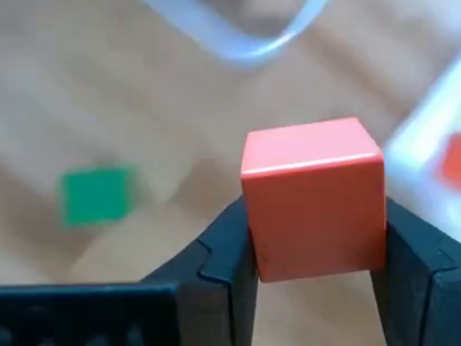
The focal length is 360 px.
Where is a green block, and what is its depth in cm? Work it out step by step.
Location: (97, 202)
Edge pixels: (96, 167), (98, 222)
Size in the image = √((98 − 96)² + (222 − 167)²) = 55 px
Actual size ≈ 3.0 cm
Depth = focal length × actual size ÷ size in the image = 360 × 3.0 ÷ 55 = 19.6 cm
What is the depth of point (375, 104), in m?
0.245
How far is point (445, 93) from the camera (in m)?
0.248
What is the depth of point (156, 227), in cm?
23.0
